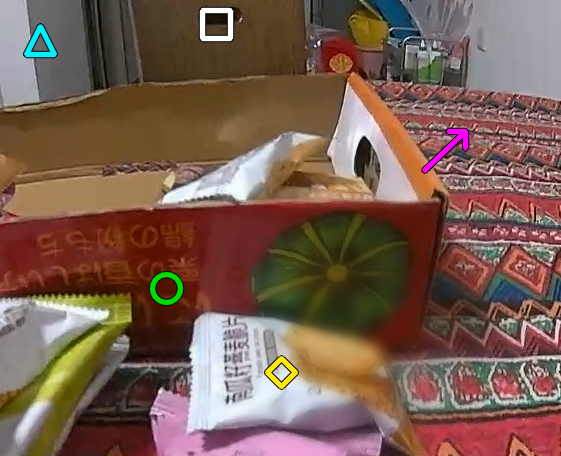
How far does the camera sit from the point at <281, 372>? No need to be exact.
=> 6 inches
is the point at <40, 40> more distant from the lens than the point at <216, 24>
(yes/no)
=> yes
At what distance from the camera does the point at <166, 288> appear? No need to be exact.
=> 8 inches
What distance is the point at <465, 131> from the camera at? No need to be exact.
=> 20 inches
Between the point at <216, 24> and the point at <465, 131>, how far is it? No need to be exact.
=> 32 inches
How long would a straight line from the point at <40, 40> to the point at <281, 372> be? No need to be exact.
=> 117 inches
